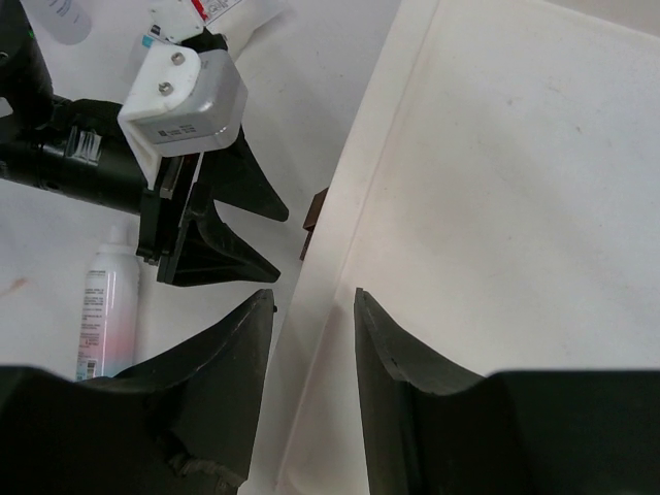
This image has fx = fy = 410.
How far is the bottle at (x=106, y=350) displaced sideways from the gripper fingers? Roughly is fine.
For the bottle at (x=106, y=350): 19 centimetres left.

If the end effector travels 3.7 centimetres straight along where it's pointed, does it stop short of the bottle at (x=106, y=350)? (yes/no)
yes

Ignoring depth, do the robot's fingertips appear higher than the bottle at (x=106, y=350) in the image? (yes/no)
Yes.

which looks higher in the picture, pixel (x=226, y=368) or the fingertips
The fingertips are higher in the picture.

